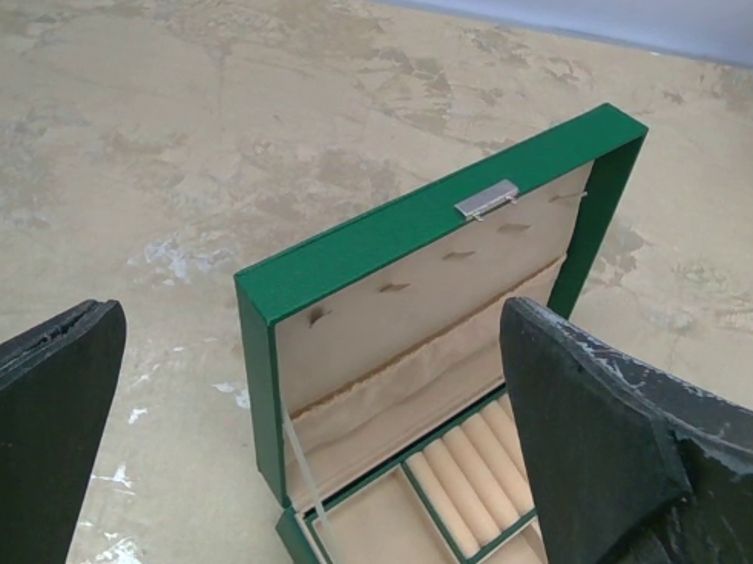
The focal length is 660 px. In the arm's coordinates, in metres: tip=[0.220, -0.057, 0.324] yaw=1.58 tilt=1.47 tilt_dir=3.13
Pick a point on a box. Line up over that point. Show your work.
Box: at (385, 442)
Spot straight below the gripper: (243, 547)
Offset right in the picture ≈ 0.076 m
Offset up in the picture ≈ 0.049 m
Picture right, in the arm's axes = (cos(yaw), sin(yaw)) = (cos(1.58), sin(1.58)) = (-0.009, 1.000)
Picture up, in the arm's axes = (-sin(yaw), cos(yaw)) = (-1.000, -0.009)
Move = offset right * picture right + offset up * picture up = 0.076 * (-0.009, 1.000) + 0.049 * (-1.000, -0.009) = (-0.050, 0.076) m
Target = tip + move = (0.220, -0.057) + (-0.050, 0.076) = (0.170, 0.019) m
Length of the move = sqrt((-0.050)^2 + 0.076^2) = 0.091 m
Lined up before the move (within 0.02 m)? 0.091 >= 0.02, so no
